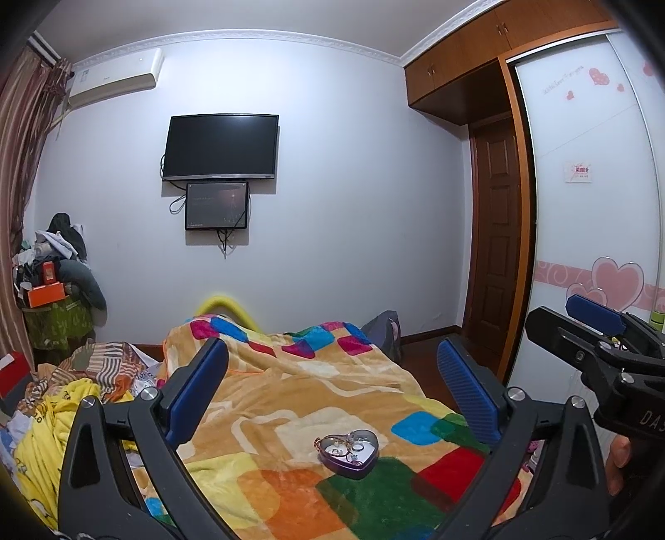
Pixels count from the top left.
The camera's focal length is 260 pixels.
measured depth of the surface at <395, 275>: 6.3 feet
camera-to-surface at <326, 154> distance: 5.3 feet
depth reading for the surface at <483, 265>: 6.3 feet
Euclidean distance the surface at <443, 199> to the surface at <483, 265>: 2.2 feet
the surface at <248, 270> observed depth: 5.1 feet
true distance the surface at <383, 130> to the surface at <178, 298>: 6.1 feet
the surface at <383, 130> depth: 5.6 feet
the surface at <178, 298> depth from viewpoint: 4.6 feet
